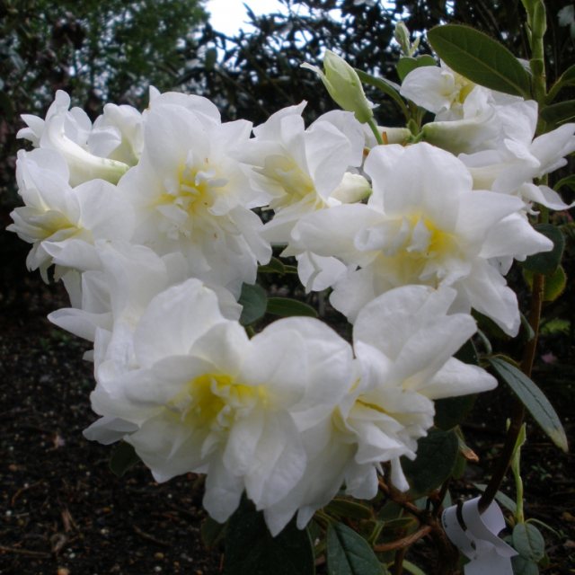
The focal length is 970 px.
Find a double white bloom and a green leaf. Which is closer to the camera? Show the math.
Double white bloom: pixel (423, 234), depth ≈ 25.5 cm
Green leaf: pixel (480, 58), depth ≈ 31.6 cm
Depths: 25.5 < 31.6
Answer: double white bloom
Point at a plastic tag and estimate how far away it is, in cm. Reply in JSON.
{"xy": [480, 538], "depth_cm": 38.3}
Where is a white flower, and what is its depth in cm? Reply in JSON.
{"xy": [223, 396], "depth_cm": 23.9}
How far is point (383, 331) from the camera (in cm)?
24.6
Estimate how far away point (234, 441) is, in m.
0.238
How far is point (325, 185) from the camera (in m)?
0.270
